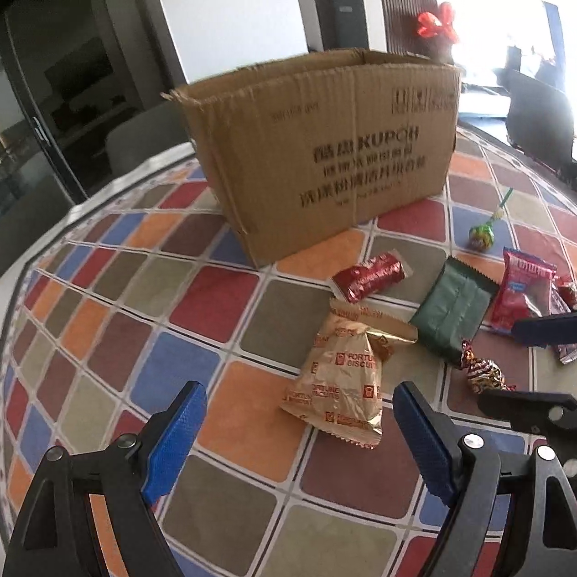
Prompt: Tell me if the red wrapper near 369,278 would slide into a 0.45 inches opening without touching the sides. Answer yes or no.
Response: No.

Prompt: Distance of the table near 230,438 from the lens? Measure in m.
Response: 0.166

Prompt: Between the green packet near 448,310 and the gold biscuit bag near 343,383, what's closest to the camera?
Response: gold biscuit bag

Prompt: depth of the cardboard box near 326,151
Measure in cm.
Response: 17.3

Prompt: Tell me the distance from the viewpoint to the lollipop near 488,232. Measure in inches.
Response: 7.9

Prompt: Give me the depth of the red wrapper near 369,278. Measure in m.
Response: 0.197

